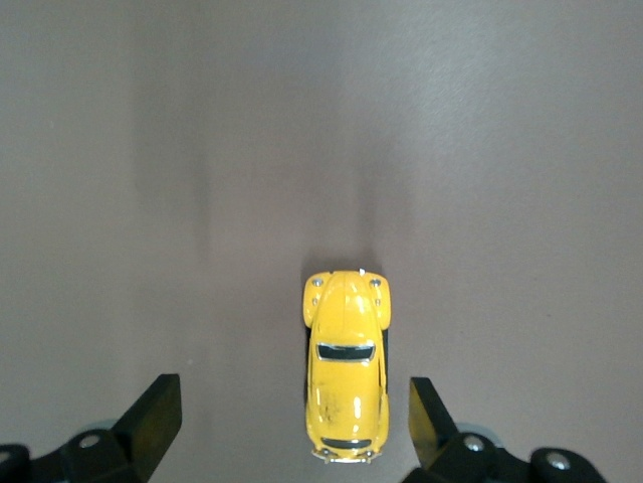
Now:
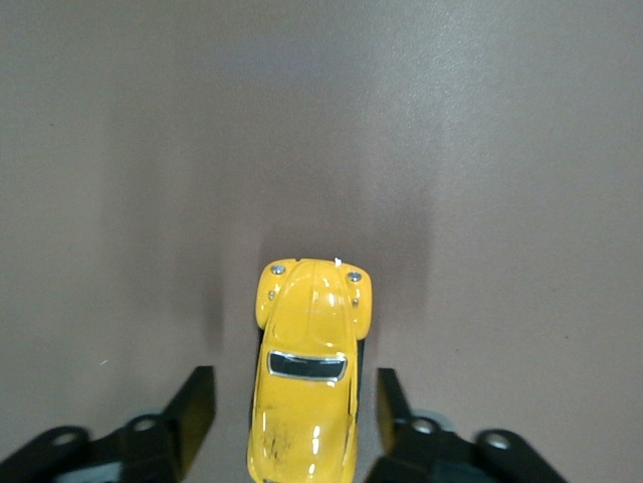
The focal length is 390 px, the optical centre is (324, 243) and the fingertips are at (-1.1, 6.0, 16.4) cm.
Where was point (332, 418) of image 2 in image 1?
[367, 389]
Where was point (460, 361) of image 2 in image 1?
[465, 341]
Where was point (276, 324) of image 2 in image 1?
[320, 323]
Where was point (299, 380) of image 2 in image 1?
[341, 362]
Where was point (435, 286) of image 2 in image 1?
[440, 283]
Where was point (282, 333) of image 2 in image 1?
[325, 329]
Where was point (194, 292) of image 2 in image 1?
[252, 302]
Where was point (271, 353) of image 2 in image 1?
[319, 345]
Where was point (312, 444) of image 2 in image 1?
[355, 409]
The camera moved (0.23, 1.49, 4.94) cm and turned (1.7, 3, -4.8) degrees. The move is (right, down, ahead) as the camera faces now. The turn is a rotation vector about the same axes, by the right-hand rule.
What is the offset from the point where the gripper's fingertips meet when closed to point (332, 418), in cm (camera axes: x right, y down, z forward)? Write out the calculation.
Match in image 1: (367, 389)
Lens distortion: small
Without the rotation = (367, 389) rotated by (-1.7, -3, 4.8) degrees = (334, 404)
Disparity in y = 404 - 418 = -14 px
Pixels from centre = 404 - 243 = 161 px
Depth = (focal length * move down - pixels from centre * move ahead) / disparity = (390 * 1.49 - 161 * 4.94) / (-14) = (581.1 - 795.34) / (-14) = -214.24 / (-14) = 15.3 cm
Right of the camera = (x - centre x) * depth / focal length = (332 - 324) * 15.3 / 390 = 0.3 cm
Down from the camera = (y - centre y) * depth / focal length = (418 - 243) * 15.3 / 390 = 6.9 cm
Offset = (right, down, depth) - fingertips = (0.3, 6.9, 15.3) - (-1.1, 6.0, 16.4) = (1.4, 0.9, -1.1) cm
Between the fingers? yes
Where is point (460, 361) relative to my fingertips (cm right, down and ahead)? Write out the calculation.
Match in image 1: (465, 341)
Lens distortion: small
Without the rotation = (465, 341) rotated by (-1.7, -3, 4.8) degrees = (434, 362)
Disparity in x = 434 - 460 = -26 px
Pixels from centre = 434 - 324 = 110 px
Depth = (focal length * move right - pixels from centre * move ahead) / disparity = (390 * 0.23 - 110 * 4.94) / (-26) = (89.7 - 543.4) / (-26) = -453.7 / (-26) = 17.4 cm
Right of the camera = (x - centre x) * depth / focal length = (460 - 324) * 17.4 / 390 = 6.1 cm
Down from the camera = (y - centre y) * depth / focal length = (361 - 243) * 17.4 / 390 = 5.3 cm
Offset = (right, down, depth) - fingertips = (6.1, 5.3, 17.4) - (-1.1, 6.0, 16.4) = (7.2, -0.7, 1.0) cm
Between the fingers? no
